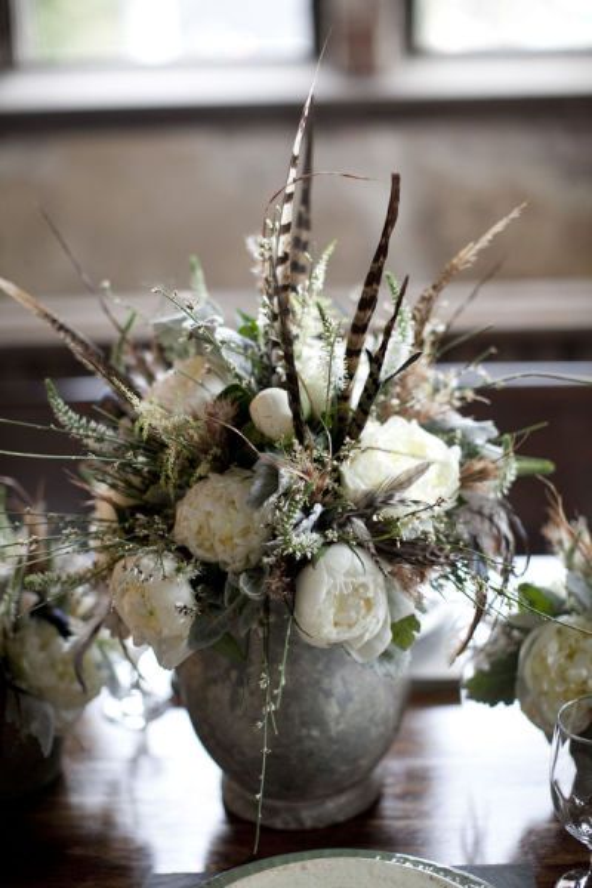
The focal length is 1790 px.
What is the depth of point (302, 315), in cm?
141.9
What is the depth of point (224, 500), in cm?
136.8
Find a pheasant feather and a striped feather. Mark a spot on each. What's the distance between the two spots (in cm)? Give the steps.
Pheasant feather: pixel (375, 372), depth: about 132.7 cm
Striped feather: pixel (287, 274), depth: about 132.9 cm
Offset across the image: about 9.7 cm
Depth offset = 132.9 - 132.7 = 0.2 cm
Distance = sqrt(offset across the image^2 + depth offset^2) = sqrt(9.7^2 + 0.2^2) = 9.7 cm
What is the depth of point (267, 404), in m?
1.36
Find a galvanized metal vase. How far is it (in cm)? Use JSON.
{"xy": [307, 728], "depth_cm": 143.5}
